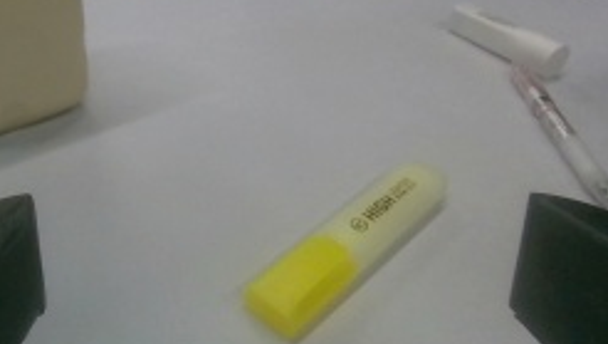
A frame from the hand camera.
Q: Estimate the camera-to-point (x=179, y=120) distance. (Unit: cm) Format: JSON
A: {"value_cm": 28.7}
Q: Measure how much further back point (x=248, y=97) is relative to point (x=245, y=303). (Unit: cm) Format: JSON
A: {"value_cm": 12.6}
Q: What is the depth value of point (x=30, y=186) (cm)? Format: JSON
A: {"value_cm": 22.7}
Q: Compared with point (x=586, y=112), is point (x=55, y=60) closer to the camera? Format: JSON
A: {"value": true}
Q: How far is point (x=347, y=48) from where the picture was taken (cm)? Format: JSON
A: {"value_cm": 39.1}
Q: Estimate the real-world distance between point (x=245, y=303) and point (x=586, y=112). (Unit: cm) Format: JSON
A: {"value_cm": 27.3}
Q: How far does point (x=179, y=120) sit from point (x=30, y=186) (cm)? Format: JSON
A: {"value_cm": 8.8}
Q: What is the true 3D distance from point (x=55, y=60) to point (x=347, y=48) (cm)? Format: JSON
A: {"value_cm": 20.9}
